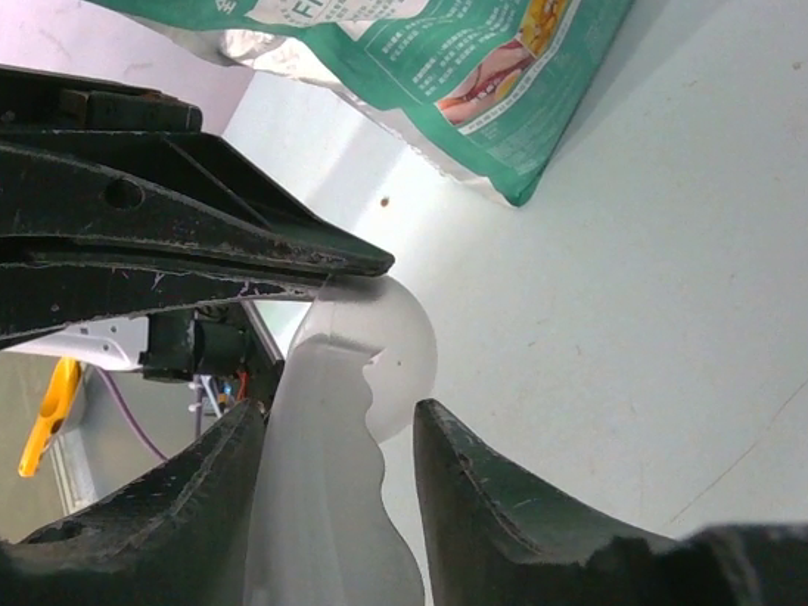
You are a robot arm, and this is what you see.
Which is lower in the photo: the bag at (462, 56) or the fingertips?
The fingertips
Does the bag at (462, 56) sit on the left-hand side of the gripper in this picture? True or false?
False
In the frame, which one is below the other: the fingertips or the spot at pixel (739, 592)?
The spot at pixel (739, 592)
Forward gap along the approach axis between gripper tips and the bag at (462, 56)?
0.24m
